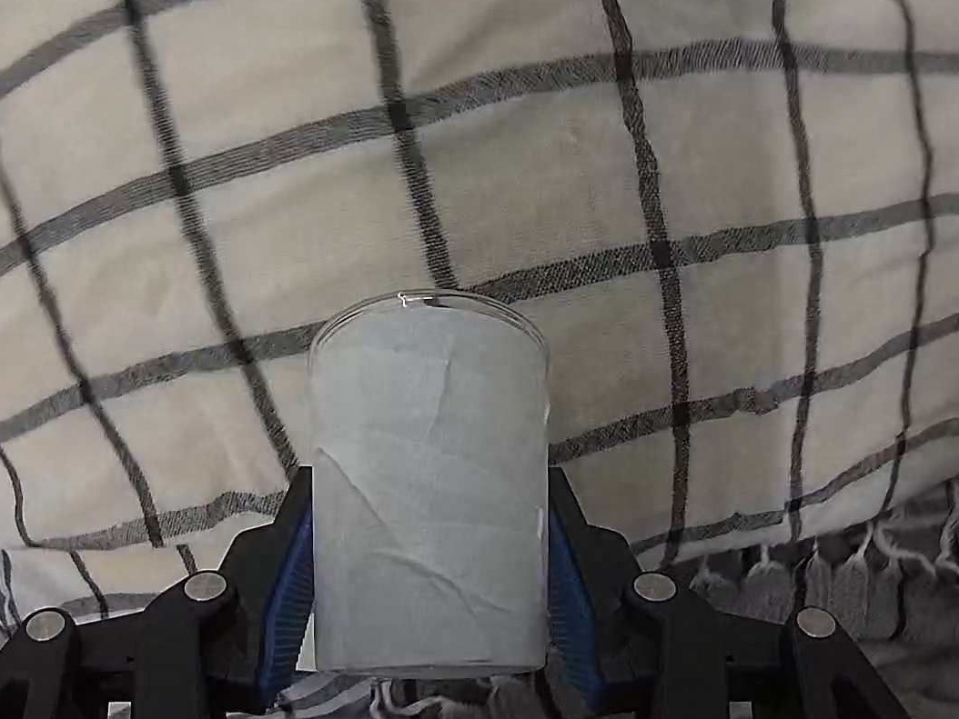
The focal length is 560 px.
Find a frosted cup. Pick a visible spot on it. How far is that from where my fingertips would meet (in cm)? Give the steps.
Where the fingertips would meet: at (428, 489), depth ≈ 13.1 cm
Frosted cup: at (427, 384), depth ≈ 9.6 cm
Forward = object depth − fingertip depth = 9.6 − 13.1 = -3.5 cm
Right of the fingertips ≈ 0.0 cm
Down from the fingertips ≈ -2.8 cm
Distance = √(forward² + right² + down²) = √((-3.5)² + 0.0² + (-2.8)²) = 4.5 cm
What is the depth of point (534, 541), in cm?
9.2
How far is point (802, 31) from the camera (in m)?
0.12
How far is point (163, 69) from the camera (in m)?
0.12
